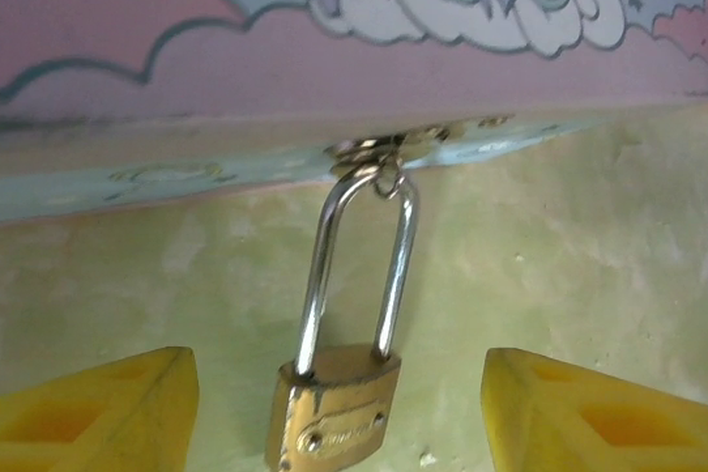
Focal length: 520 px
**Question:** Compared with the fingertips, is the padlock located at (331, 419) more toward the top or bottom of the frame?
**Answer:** bottom

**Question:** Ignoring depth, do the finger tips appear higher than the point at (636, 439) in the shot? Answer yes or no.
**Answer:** yes

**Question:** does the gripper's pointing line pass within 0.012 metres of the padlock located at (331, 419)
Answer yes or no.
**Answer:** no

